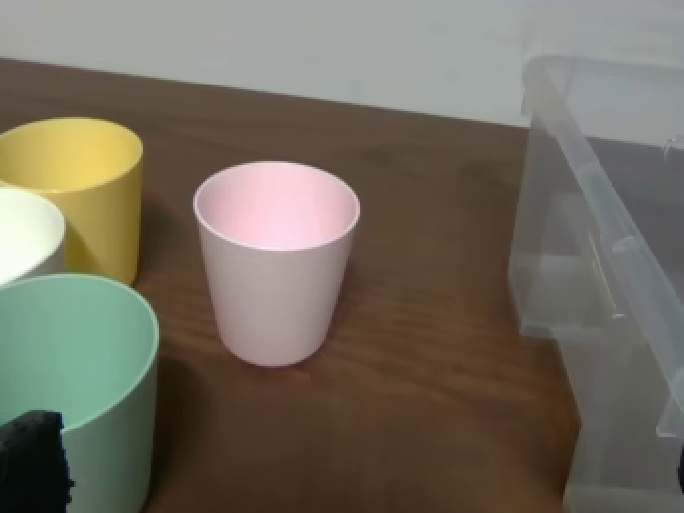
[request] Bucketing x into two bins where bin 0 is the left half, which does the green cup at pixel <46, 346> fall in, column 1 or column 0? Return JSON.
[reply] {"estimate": "column 0"}
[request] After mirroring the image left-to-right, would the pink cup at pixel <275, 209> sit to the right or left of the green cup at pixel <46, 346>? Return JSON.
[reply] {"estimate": "left"}
